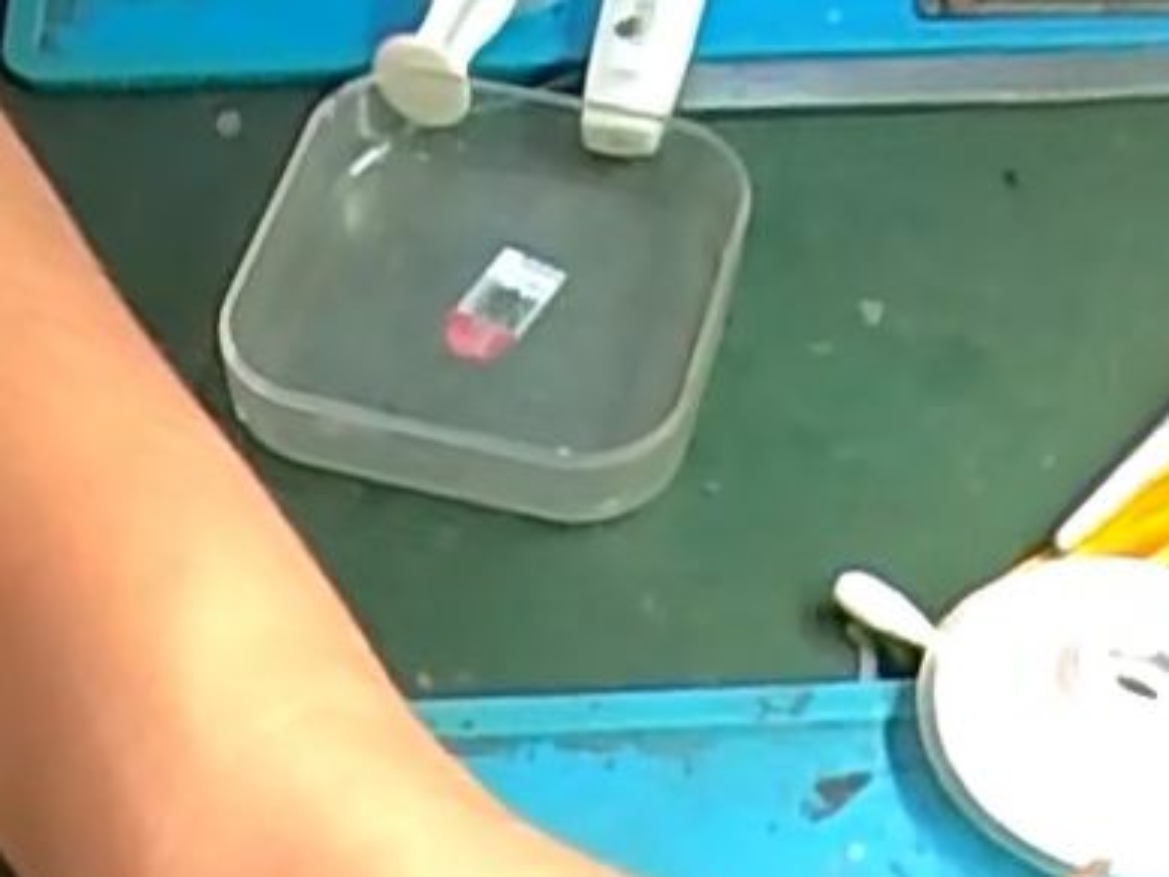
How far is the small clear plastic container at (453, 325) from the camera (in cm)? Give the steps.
Opposite edges: (248, 242), (718, 346)
Real size ≈ 6.5 cm
Apparent size = sqrt((718 - 248)^2 + (346 - 242)^2) = 481 px
Focal length ≈ 2030 px
Depth = focal length * real size / apparent size = 2030 * 6.5 / 481 = 27.4 cm
